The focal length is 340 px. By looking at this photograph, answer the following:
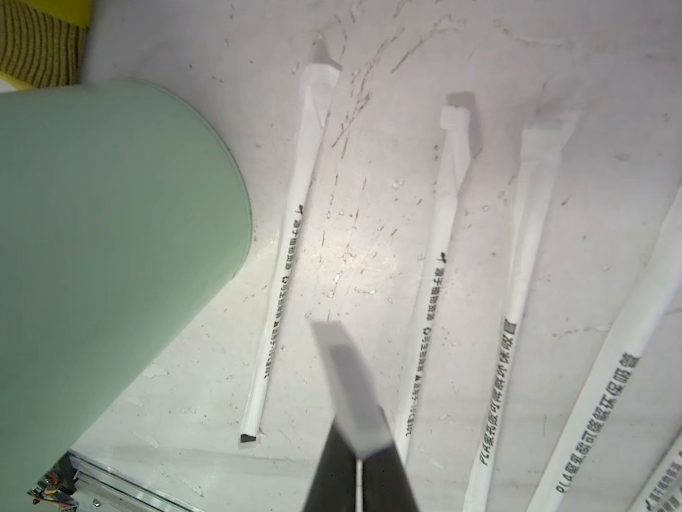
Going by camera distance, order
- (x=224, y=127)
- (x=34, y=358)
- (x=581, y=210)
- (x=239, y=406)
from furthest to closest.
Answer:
(x=239, y=406), (x=224, y=127), (x=581, y=210), (x=34, y=358)

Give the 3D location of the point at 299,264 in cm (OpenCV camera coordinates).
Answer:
(-2.0, 0.3, 16.9)

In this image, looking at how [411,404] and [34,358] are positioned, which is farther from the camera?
[411,404]

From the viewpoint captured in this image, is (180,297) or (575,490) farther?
(575,490)

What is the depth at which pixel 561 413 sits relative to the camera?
161 mm

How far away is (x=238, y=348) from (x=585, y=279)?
7.23 inches

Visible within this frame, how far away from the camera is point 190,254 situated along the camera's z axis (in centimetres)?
13.1

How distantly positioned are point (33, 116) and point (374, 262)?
12.5cm

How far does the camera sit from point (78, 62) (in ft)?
0.498

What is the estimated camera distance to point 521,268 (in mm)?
128

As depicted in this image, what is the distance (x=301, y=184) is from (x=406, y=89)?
0.057 m

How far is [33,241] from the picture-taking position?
0.087 meters

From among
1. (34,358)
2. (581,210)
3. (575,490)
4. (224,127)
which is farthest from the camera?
(575,490)

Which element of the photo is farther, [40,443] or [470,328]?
[470,328]

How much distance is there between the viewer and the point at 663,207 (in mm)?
109

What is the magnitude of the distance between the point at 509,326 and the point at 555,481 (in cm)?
9.8

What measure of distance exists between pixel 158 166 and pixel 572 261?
0.157 meters

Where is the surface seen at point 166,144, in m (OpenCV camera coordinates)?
(-0.065, -0.039, 0.128)

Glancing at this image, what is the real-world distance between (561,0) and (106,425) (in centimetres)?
41.3

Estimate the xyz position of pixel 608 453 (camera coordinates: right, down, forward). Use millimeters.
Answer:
(127, 87, 161)

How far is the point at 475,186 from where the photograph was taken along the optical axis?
12.5cm

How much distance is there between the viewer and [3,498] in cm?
9.0

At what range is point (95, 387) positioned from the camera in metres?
0.105
